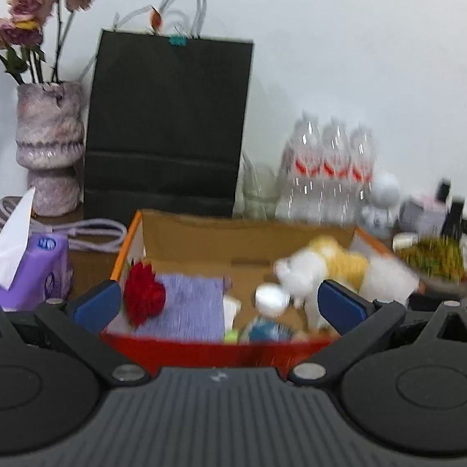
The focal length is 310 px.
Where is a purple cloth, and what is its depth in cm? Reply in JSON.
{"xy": [186, 301], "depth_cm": 31.0}
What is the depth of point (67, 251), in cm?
31.8
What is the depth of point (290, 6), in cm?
50.6
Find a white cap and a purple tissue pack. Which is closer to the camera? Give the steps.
White cap: at (269, 297), depth ≈ 35.3 cm
Purple tissue pack: at (14, 275), depth ≈ 22.6 cm
Depths: 22.6 < 35.3
Closer to the camera: purple tissue pack
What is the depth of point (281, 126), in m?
0.60
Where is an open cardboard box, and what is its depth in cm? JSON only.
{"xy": [243, 237], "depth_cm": 43.3}
